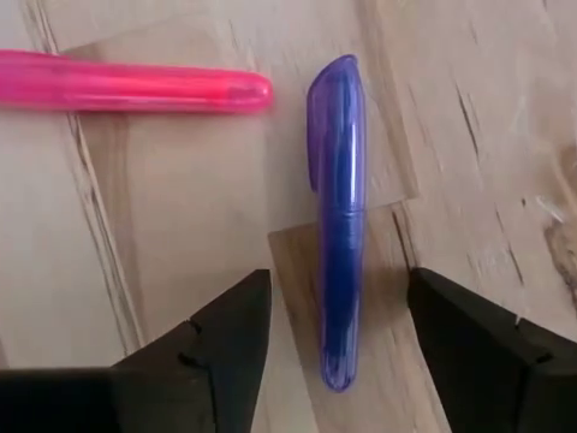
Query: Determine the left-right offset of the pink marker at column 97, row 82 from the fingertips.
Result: 62 millimetres to the left.
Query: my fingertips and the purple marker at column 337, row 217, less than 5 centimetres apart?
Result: Yes.
